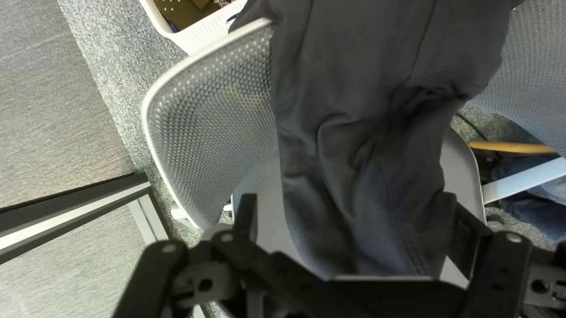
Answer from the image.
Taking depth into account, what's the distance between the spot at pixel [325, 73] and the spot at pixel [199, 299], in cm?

Estimated: 12.1 centimeters.

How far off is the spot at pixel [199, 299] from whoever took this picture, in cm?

The camera is 11.2 centimeters from the spot at pixel [199, 299].

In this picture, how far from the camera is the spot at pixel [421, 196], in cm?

The depth is 16.4 centimeters.

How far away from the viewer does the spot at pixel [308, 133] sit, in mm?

188 millimeters.

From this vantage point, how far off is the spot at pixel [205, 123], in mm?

It's about 206 millimeters away.

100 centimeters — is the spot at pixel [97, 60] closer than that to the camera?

no

